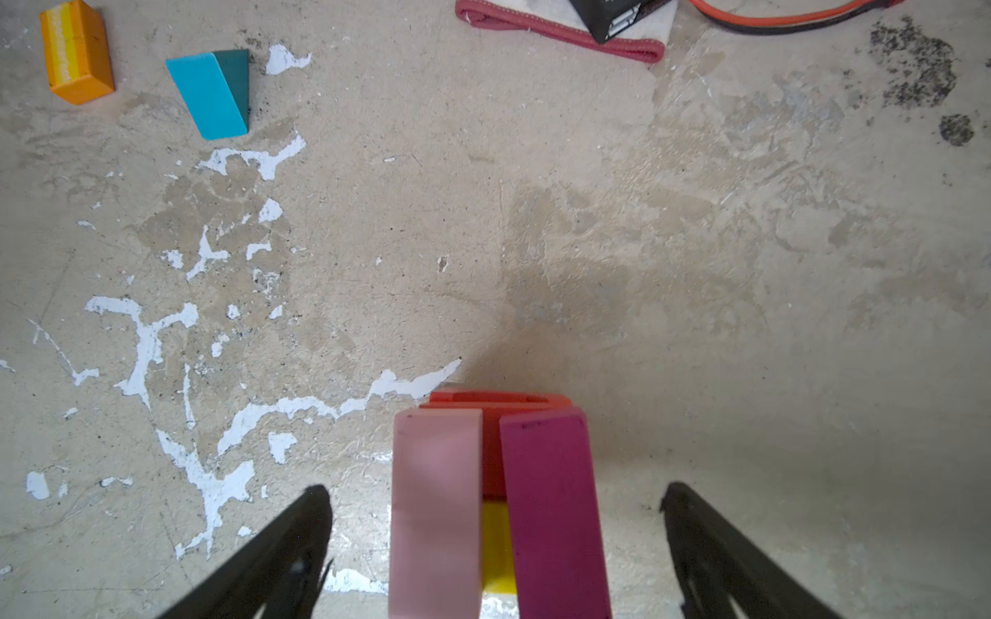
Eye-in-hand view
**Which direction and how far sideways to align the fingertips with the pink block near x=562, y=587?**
Roughly 0.9 inches to the right.

